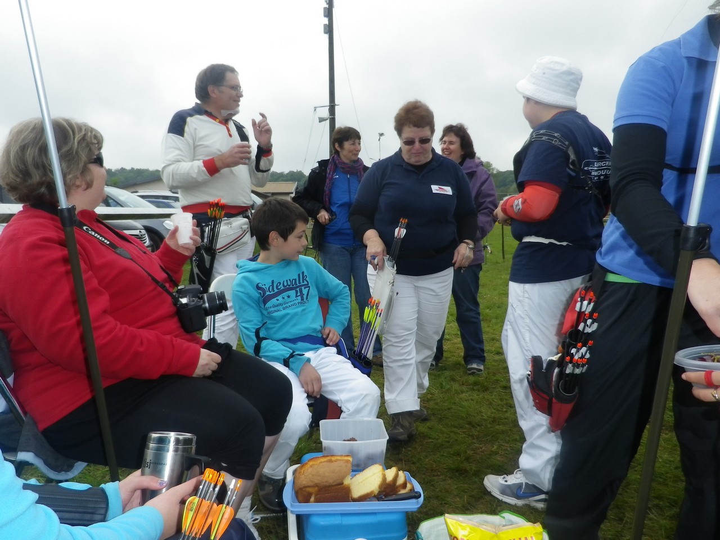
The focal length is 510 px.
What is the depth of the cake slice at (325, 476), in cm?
164.5
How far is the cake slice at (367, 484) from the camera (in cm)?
166.6
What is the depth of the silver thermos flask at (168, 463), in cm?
127.7
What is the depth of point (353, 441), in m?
1.98
